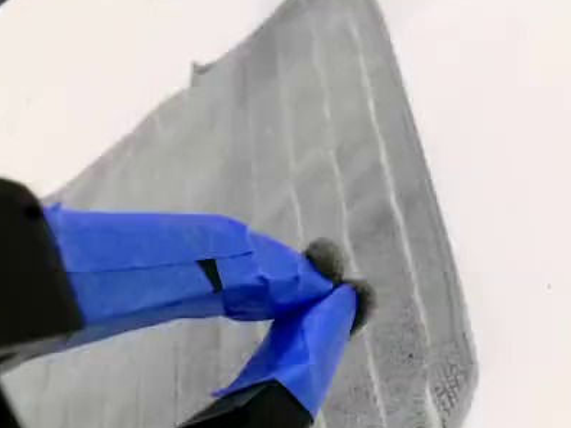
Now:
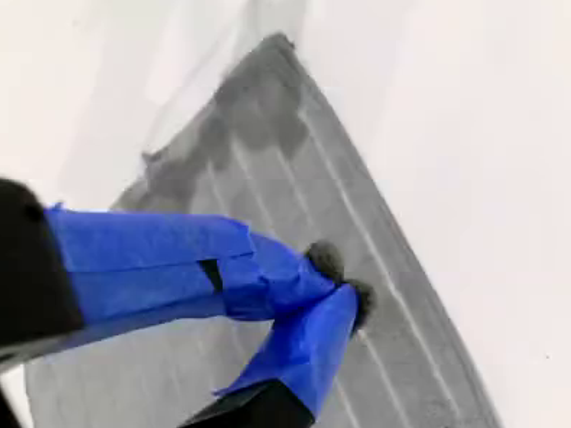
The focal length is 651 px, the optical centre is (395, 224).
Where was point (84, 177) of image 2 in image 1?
[136, 88]
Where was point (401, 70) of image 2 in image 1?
out of view
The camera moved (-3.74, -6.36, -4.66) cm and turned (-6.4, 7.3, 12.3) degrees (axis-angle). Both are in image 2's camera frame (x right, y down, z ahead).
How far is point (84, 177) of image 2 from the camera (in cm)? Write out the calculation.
In image 1: (136, 88)
Lens distortion: small
Without the rotation = (136, 88) rotated by (6.4, -7.3, -12.3) degrees = (-8, 73)
Disparity in y = 73 - 177 = -104 px
Pixels from centre = 73 - 224 = -151 px
Depth = (focal length * move down - pixels from centre * move ahead) / disparity = (651 * (-6.36) - (-151) * (-4.66)) / (-104) = (-4140.36 - 703.66) / (-104) = -4844.02 / (-104) = 46.6 cm
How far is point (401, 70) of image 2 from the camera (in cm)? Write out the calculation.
In image 1: out of view, so can't triangulate
Depth ≈ 33.3 cm
